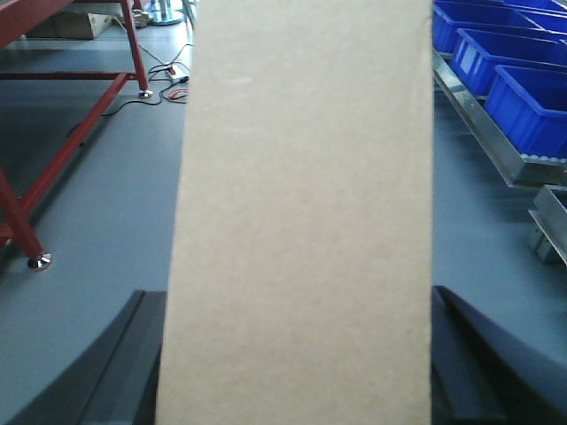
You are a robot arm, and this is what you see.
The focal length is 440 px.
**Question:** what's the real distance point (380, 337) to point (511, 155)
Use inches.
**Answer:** 58.5

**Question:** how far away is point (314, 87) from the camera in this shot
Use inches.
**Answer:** 3.3

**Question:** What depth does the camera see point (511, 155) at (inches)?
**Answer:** 54.4

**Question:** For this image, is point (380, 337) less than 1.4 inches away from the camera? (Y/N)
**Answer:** N

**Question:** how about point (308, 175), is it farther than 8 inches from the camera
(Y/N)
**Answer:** N

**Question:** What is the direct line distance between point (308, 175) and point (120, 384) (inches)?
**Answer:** 1.9

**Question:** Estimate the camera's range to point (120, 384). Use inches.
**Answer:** 2.9

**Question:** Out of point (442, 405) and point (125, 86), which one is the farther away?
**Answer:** point (125, 86)

